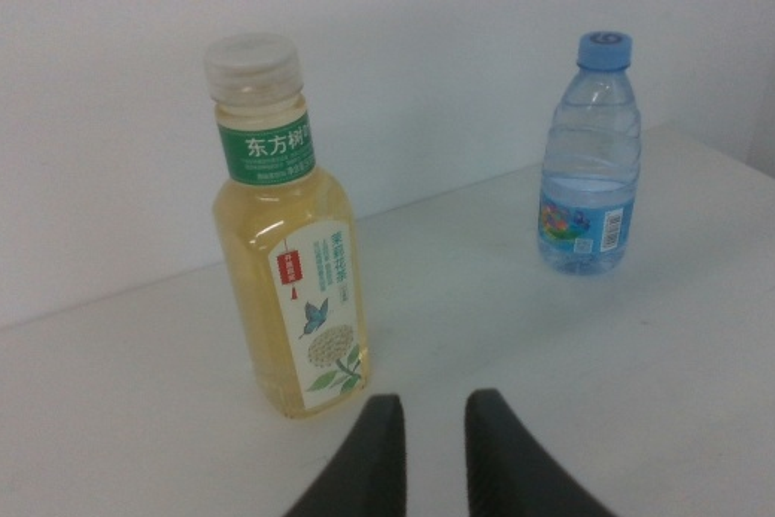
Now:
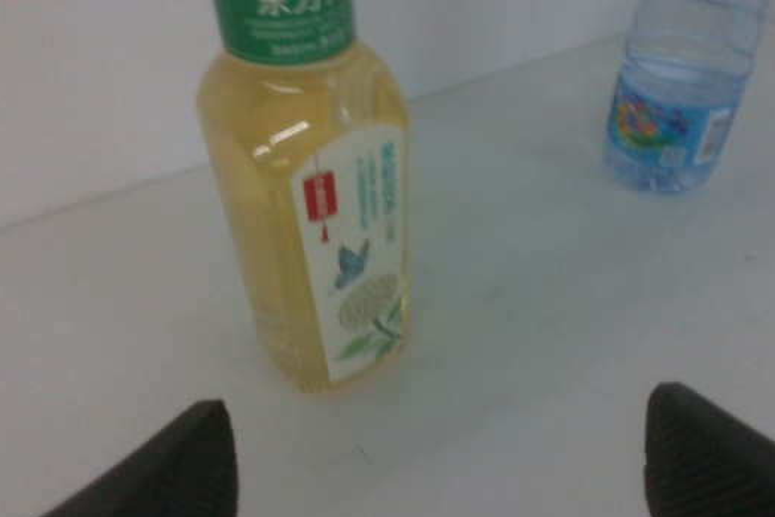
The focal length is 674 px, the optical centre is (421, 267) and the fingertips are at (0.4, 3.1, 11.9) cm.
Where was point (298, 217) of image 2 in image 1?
[275, 281]
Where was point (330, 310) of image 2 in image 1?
[301, 350]
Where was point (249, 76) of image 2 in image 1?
[246, 193]
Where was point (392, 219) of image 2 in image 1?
[344, 285]
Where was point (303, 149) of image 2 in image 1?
[277, 237]
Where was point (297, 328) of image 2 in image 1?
[279, 367]
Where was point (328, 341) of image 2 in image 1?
[301, 375]
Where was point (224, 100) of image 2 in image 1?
[230, 209]
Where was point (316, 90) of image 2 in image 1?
[288, 198]
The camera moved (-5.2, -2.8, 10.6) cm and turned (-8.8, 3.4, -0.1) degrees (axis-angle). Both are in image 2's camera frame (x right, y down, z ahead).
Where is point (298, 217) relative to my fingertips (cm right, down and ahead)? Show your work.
Same point in image 1: (275, 281)
Lens distortion: small
Without the rotation = (275, 281) rotated by (8.8, -3.4, 0.1) degrees = (231, 176)
Disparity in x = 231 - 298 = -67 px
Pixels from centre = 231 - 421 = -190 px
Depth = (focal length * move right - pixels from centre * move ahead) / disparity = (674 * (-5.2) - (-190) * 10.6) / (-67) = (-3504.8 - (-2014)) / (-67) = -1490.8 / (-67) = 22.3 cm
Right of the camera = (x - centre x) * depth / focal length = (298 - 421) * 22.3 / 674 = -4.1 cm
Down from the camera = (y - centre y) * depth / focal length = (217 - 267) * 22.3 / 674 = -1.7 cm
From the fingertips = (right, down, depth) - fingertips = (-4.1, -1.7, 22.3) - (0.4, 3.1, 11.9) = (-4.5, -4.8, 10.4) cm
Between the fingers? no
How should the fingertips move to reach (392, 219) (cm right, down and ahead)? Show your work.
Same point in image 1: (344, 285)
Lens distortion: small
Without the rotation = (344, 285) rotated by (8.8, -3.4, 0.1) degrees = (302, 181)
Disparity in x = 302 - 392 = -90 px
Pixels from centre = 302 - 421 = -119 px
Depth = (focal length * move right - pixels from centre * move ahead) / disparity = (674 * (-5.2) - (-119) * 10.6) / (-90) = (-3504.8 - (-1261.4)) / (-90) = -2243.4 / (-90) = 24.9 cm
Right of the camera = (x - centre x) * depth / focal length = (392 - 421) * 24.9 / 674 = -1.1 cm
Down from the camera = (y - centre y) * depth / focal length = (219 - 267) * 24.9 / 674 = -1.8 cm
From the fingertips = (right, down, depth) - fingertips = (-1.1, -1.8, 24.9) - (0.4, 3.1, 11.9) = (-1.5, -4.9, 13.0) cm
Between the fingers? no
